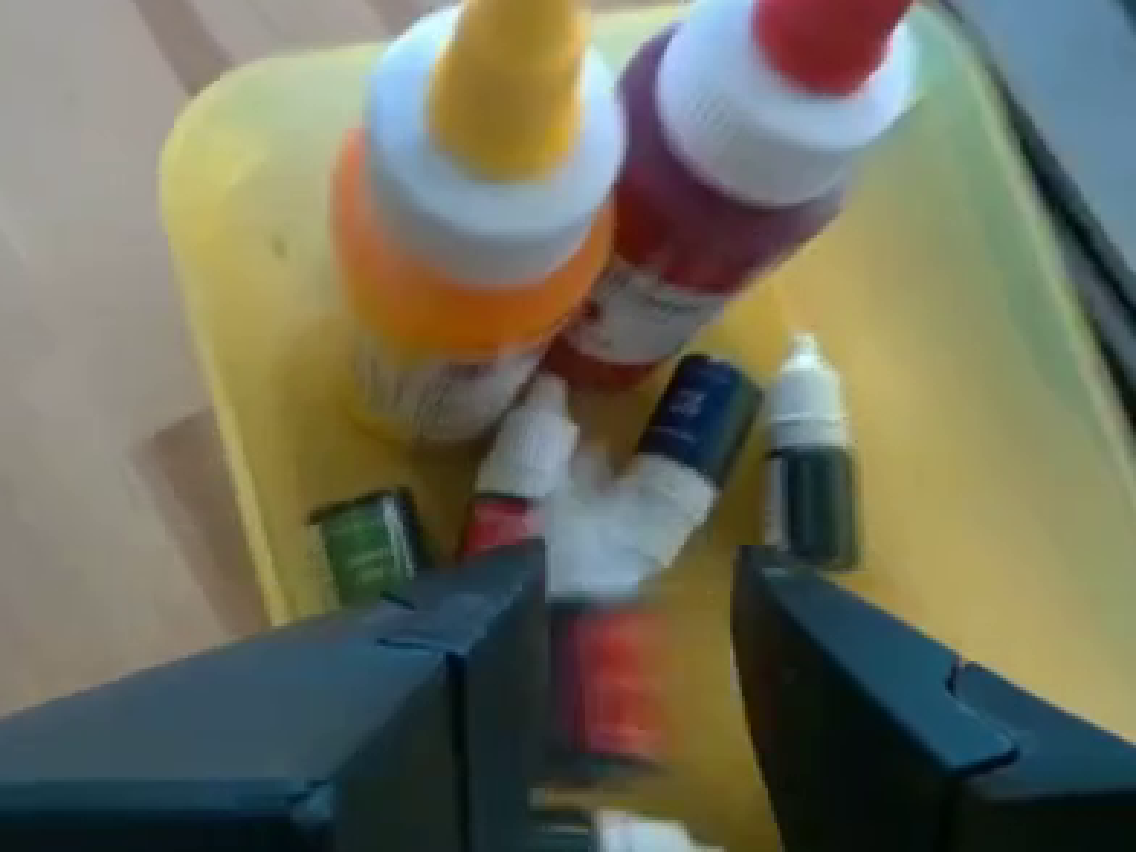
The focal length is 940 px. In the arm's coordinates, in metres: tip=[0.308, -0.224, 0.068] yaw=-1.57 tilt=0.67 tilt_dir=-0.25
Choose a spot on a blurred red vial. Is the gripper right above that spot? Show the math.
Blurred red vial: pixel (610, 685)
Where the gripper would land: (562, 615)
Error right in the image: about 0.008 m
Error up in the image: about -0.011 m
Image right, in the arm's axes = (cos(yaw), sin(yaw)) = (cos(-1.57), sin(-1.57)) = (0.001, -1.000)
Image up, in the arm's axes = (-sin(yaw), cos(yaw)) = (1.000, 0.001)
Move = error right * image right + error up * image up = 0.008 * (0.001, -1.000) + (-0.011) * (1.000, 0.001) = (-0.011, -0.008) m
Goal = tip + move = (0.308, -0.224) + (-0.011, -0.008) = (0.297, -0.232) m
Distance to move = sqrt((-0.011)^2 + (-0.008)^2) = 0.014 m
Lined up (within 0.02 m)? 0.014 < 0.02, so yes
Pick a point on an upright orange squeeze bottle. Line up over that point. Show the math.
Upright orange squeeze bottle: pixel (473, 186)
Where the gripper would land: (562, 615)
Error right in the image: about -0.024 m
Error up in the image: about 0.036 m
Image right, in the arm's axes = (cos(yaw), sin(yaw)) = (cos(-1.57), sin(-1.57)) = (0.001, -1.000)
Image up, in the arm's axes = (-sin(yaw), cos(yaw)) = (1.000, 0.001)
Move = error right * image right + error up * image up = -0.024 * (0.001, -1.000) + 0.036 * (1.000, 0.001) = (0.036, 0.024) m
Goal = tip + move = (0.308, -0.224) + (0.036, 0.024) = (0.344, -0.200) m
Distance to move = sqrt(0.036^2 + 0.024^2) = 0.043 m
Already lined up (within 0.02 m)? 0.043 >= 0.02, so no
